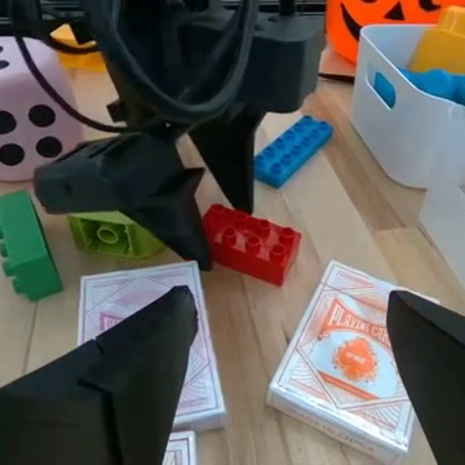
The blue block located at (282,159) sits 34cm from the camera.
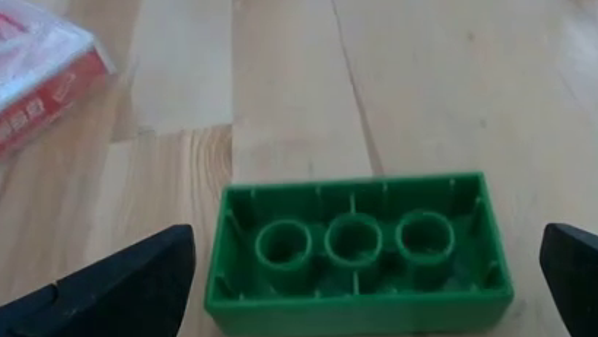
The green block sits 11cm from the camera.
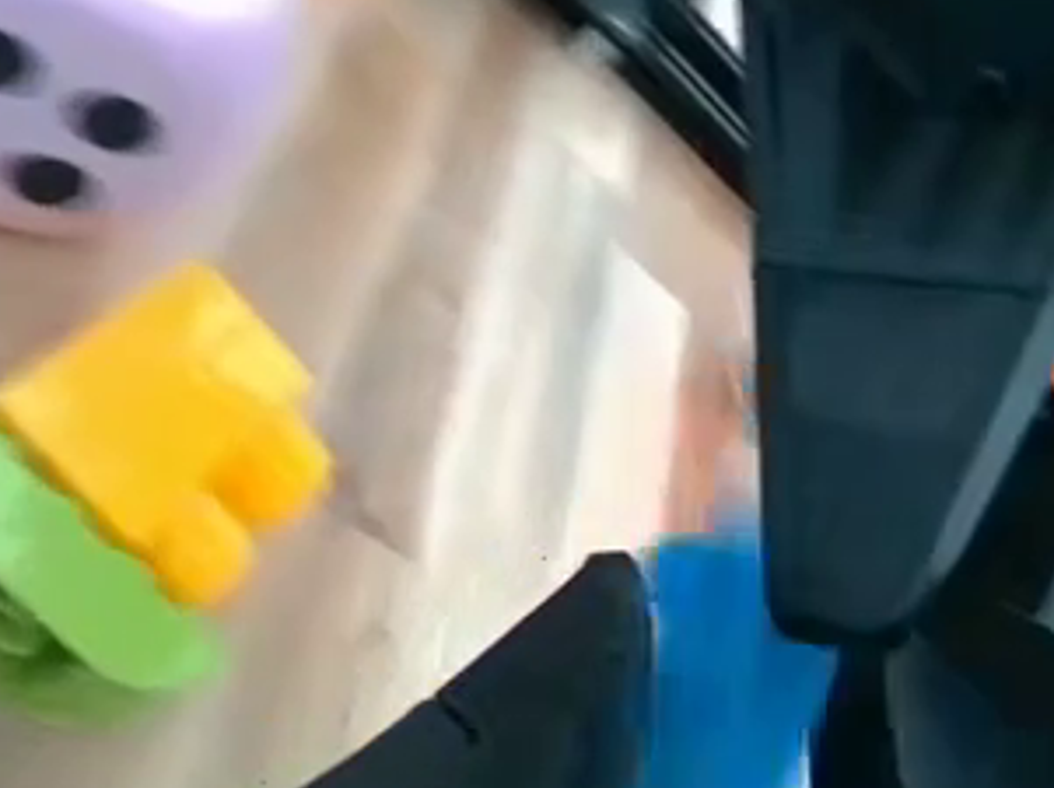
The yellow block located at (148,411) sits 23cm from the camera.
